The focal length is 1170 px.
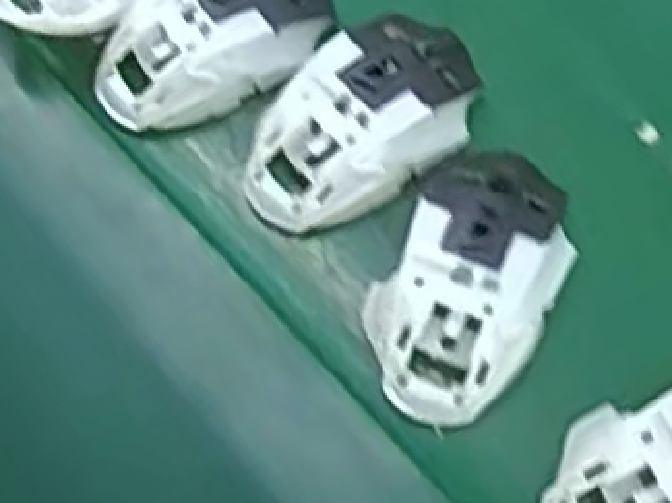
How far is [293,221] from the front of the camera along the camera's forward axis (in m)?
0.502

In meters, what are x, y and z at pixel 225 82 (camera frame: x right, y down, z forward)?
(-0.050, -0.076, 0.518)

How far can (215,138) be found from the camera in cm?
53.1

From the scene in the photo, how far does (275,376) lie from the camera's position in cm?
47.6

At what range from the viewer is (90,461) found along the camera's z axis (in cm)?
47.1

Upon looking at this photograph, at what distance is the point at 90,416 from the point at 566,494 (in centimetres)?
18.7

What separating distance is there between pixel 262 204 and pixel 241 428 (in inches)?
3.82

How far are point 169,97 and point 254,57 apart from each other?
42mm

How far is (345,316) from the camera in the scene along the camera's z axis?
49.6 centimetres

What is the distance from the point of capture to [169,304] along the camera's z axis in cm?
49.0

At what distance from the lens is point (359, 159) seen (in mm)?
491

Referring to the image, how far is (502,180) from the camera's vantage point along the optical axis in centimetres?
50.2

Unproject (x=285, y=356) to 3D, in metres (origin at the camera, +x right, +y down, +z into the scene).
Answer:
(-0.021, 0.042, 0.479)

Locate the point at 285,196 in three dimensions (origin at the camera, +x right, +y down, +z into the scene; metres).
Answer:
(-0.022, -0.024, 0.502)

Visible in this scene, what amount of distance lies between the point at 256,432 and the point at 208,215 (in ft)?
0.340

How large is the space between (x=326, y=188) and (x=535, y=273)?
9.2 centimetres

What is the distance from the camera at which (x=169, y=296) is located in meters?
0.492
